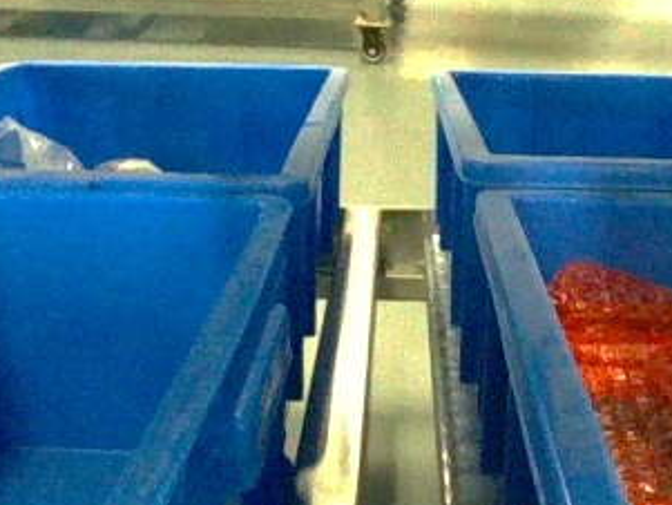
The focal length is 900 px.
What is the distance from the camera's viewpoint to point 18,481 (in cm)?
51.0

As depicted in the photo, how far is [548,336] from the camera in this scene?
312 millimetres

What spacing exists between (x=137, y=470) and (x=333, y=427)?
1.059ft

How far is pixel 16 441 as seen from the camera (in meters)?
0.539

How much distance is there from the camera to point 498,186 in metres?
0.504

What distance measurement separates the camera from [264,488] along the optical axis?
46.9 centimetres

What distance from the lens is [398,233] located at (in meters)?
0.995

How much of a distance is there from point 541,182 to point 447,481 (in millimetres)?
176

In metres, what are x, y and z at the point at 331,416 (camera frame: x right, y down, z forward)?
(-0.002, 0.104, 0.556)

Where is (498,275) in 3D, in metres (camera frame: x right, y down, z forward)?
(0.069, 0.010, 0.375)

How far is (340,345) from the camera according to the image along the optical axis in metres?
0.653

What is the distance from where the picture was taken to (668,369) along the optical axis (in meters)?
0.423

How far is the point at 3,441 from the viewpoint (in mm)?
540

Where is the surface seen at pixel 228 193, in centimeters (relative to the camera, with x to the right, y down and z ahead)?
(-5.7, -3.1, 48.9)

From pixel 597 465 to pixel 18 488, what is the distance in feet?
1.237

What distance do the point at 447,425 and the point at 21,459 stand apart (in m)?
0.262
